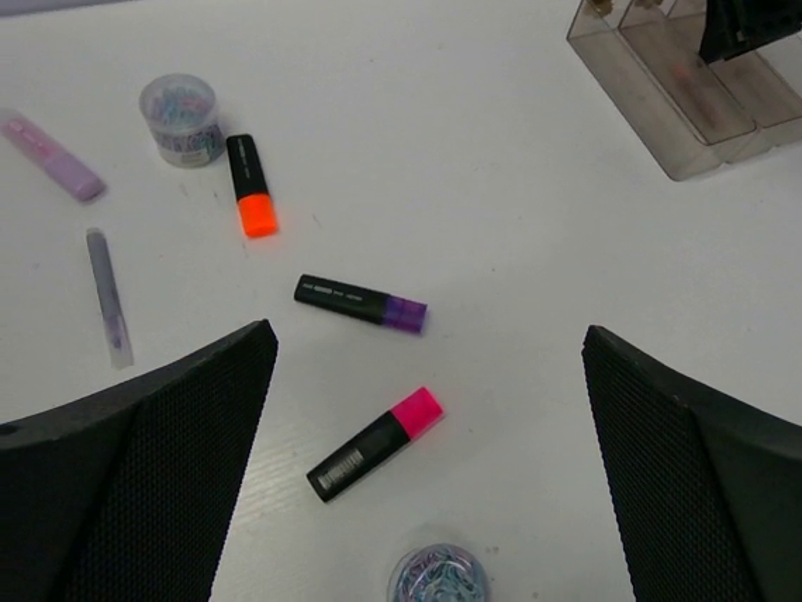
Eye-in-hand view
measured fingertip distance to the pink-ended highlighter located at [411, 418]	27.1 centimetres
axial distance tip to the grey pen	15.3 centimetres
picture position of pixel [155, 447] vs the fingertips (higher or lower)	lower
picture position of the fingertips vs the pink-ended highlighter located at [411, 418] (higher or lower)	higher
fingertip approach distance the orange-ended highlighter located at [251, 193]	26.1 centimetres
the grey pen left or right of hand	left
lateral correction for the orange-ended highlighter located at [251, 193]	left
